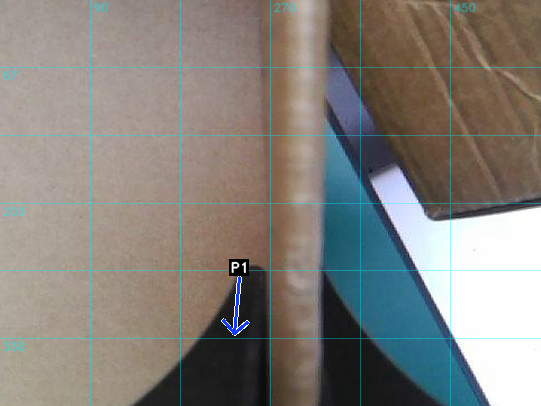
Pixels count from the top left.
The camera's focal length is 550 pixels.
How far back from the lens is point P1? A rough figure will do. 9 centimeters
